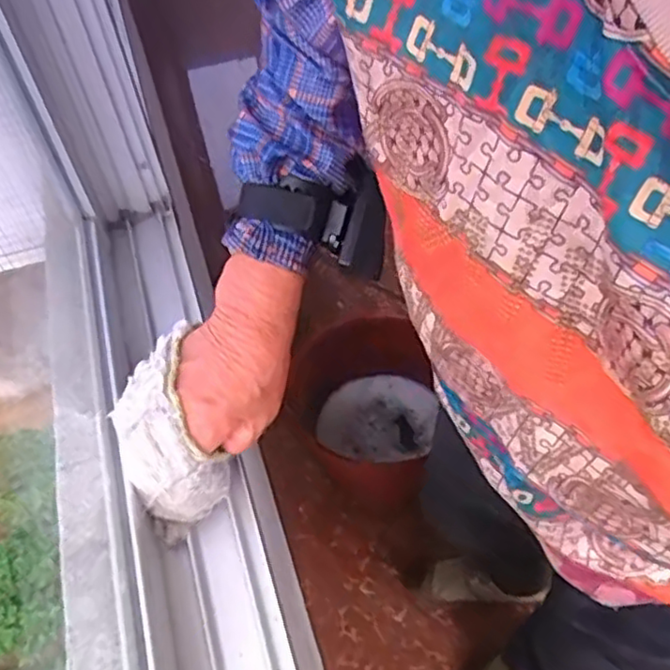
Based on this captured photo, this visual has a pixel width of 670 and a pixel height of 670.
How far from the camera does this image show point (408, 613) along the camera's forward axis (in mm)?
1159

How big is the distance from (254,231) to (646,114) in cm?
28.6

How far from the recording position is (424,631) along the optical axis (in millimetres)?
1141

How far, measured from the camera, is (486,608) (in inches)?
46.52

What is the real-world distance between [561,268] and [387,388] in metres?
1.14

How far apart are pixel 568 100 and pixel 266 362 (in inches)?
11.20

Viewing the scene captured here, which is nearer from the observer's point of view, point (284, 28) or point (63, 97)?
point (284, 28)

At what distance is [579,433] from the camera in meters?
0.26

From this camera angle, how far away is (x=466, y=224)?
240 mm

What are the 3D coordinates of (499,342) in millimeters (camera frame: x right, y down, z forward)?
(64, 3, 259)

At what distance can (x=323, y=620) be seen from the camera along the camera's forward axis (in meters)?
1.20

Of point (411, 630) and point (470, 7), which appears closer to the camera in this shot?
point (470, 7)

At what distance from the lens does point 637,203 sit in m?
0.19

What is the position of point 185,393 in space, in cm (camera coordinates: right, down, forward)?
(-9.8, 3.8, 43.3)

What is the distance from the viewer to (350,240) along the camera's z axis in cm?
44.8

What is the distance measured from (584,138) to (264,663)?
1.303 feet

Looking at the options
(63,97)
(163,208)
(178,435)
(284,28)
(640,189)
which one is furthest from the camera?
(163,208)

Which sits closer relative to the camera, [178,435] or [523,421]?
[523,421]

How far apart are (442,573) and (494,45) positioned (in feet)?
3.52

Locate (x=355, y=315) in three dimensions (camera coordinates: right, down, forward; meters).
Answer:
(0.040, -0.038, 1.317)

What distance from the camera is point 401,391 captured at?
135.0cm

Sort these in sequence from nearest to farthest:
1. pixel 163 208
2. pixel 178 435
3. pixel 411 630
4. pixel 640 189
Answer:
pixel 640 189 < pixel 178 435 < pixel 163 208 < pixel 411 630

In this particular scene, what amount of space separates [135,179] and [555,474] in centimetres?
56.4
